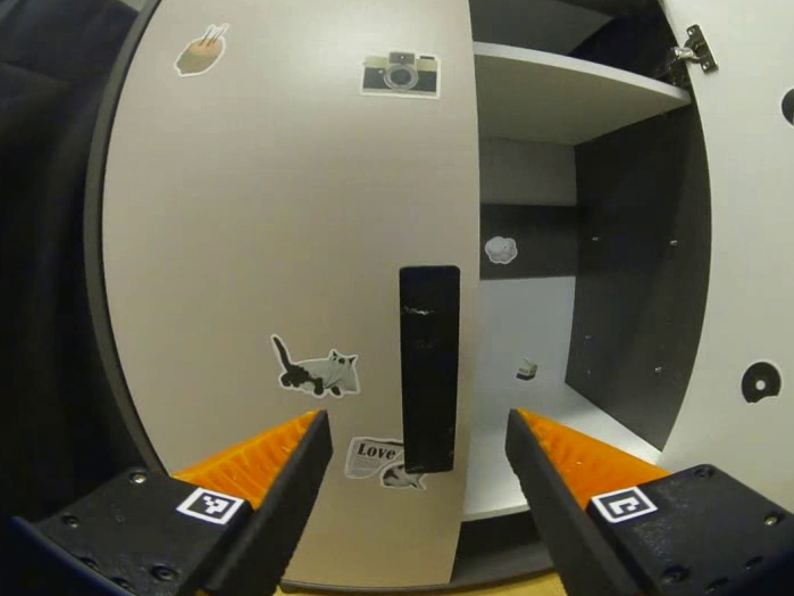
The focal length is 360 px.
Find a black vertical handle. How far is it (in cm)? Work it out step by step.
Location: (426, 281)
Edges: (401, 369), (457, 369)
Span in the image = 457 − 401 = 56 px
Real span ≈ 2.9 cm
Distance from the camera = focal length × real span / span in the image = 360 × 2.9 / 56 = 18.6 cm
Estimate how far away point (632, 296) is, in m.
0.39
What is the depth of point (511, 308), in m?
0.51
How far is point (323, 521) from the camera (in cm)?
22.4
